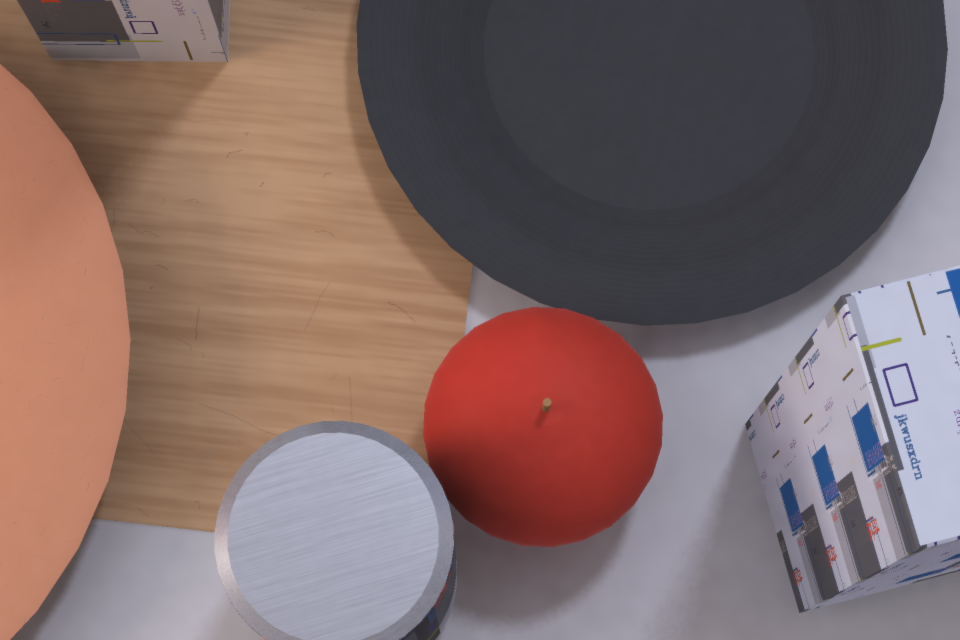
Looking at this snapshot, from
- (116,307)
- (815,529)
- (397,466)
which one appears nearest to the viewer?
(397,466)

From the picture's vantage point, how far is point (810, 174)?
2.424 ft

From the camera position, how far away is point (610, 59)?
0.75m

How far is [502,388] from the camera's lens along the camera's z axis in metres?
0.66

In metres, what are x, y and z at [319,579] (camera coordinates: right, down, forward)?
(-0.044, 0.071, 0.598)

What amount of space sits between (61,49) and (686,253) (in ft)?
0.73

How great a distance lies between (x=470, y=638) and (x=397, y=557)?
0.410 ft

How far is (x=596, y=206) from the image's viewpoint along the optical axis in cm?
74.1

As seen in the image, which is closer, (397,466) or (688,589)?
(397,466)

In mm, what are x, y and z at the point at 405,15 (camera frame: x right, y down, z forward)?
(-25, -104, 746)

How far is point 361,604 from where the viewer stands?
0.60 m

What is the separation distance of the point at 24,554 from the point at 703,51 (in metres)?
0.28

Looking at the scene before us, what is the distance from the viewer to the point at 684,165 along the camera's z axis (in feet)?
2.44

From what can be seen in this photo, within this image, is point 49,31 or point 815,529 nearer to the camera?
point 815,529

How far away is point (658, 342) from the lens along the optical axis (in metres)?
0.74

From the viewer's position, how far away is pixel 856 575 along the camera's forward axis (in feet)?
1.99

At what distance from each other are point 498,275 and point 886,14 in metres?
0.16
